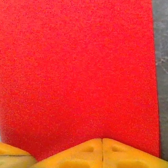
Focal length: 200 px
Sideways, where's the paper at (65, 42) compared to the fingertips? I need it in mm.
Left by 17 mm.

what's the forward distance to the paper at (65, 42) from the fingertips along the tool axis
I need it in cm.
1.9 cm.

